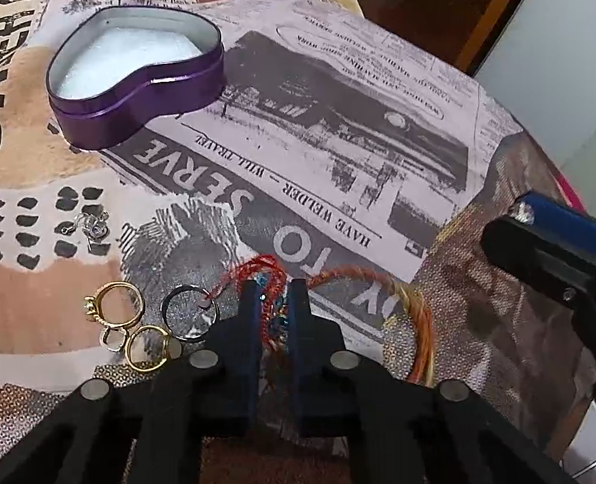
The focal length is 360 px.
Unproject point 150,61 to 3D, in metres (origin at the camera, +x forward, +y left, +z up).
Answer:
(0.158, 0.078, 0.094)

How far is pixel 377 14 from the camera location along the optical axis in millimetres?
1507

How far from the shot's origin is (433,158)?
0.184 meters

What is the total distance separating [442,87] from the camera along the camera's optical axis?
0.781 feet

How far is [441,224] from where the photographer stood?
0.534 feet

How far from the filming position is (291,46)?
218mm

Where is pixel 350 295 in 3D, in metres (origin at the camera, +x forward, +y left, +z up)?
(0.142, -0.021, -0.022)

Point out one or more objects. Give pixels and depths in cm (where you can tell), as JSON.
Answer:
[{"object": "dark ring", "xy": [189, 312]}, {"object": "open purple heart tin", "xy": [137, 102], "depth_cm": 15.5}]

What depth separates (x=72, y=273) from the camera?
124 mm

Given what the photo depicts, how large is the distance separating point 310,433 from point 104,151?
0.160m

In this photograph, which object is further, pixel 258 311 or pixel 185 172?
pixel 185 172

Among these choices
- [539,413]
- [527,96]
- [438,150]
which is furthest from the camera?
[527,96]

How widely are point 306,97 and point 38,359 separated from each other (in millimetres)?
188

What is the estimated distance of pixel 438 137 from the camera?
19.7cm

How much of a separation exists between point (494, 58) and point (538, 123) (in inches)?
10.30

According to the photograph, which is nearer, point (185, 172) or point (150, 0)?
point (185, 172)

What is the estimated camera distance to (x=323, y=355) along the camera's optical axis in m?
0.090

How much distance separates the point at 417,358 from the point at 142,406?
10.4 cm
